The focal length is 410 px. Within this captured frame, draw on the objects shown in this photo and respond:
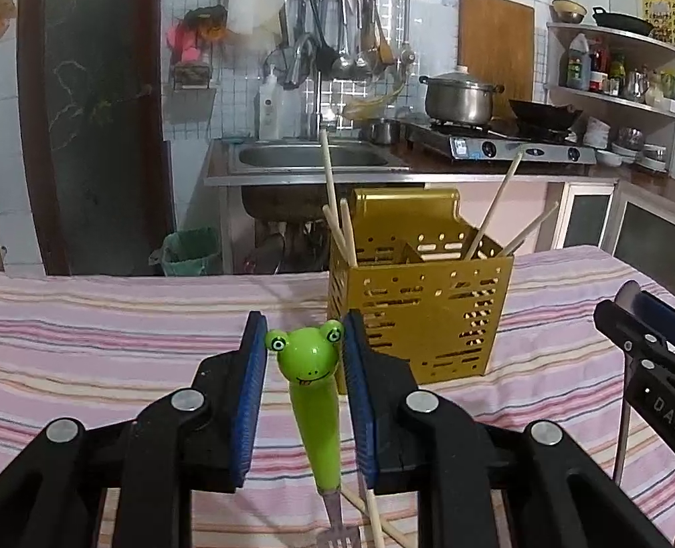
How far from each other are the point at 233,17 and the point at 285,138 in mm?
491

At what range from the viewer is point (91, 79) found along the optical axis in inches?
49.43

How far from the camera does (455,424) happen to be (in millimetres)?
73

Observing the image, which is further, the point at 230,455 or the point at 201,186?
the point at 201,186

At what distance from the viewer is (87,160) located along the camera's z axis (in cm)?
139.8

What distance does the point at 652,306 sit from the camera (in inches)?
7.99

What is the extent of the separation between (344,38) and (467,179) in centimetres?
70.3

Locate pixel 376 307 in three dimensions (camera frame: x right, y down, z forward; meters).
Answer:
(0.031, 0.027, 0.329)

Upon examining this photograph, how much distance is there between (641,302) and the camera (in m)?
0.208

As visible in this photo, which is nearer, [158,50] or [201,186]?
[158,50]

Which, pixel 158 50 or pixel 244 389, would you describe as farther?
pixel 158 50

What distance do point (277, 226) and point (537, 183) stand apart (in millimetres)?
949

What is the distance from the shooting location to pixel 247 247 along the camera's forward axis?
53.89 inches

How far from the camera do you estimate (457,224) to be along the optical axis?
40.0 cm

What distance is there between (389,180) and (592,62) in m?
1.376

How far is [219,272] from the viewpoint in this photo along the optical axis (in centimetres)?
134.7

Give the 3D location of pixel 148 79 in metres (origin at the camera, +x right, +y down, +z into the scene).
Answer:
(-0.707, -0.721, 1.315)
